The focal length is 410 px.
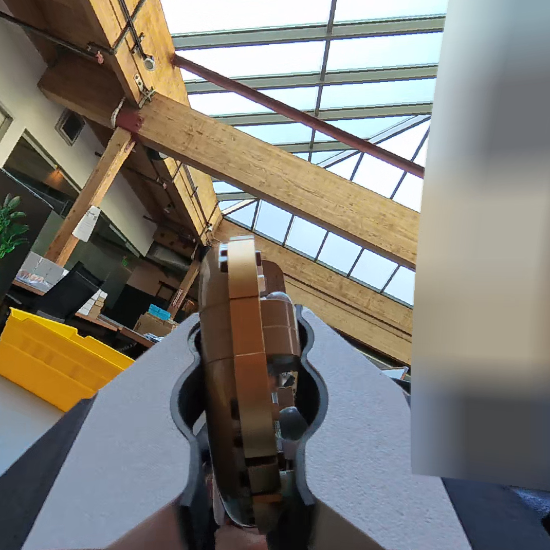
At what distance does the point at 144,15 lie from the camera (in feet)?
15.646

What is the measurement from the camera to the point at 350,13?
5.559 meters

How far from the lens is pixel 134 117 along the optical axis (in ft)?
17.371

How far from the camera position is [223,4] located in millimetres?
5307

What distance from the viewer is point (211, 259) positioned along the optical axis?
116mm

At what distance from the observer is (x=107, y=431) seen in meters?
0.079

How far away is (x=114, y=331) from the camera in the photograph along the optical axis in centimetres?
425.4

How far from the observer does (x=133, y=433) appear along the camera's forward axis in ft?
0.258
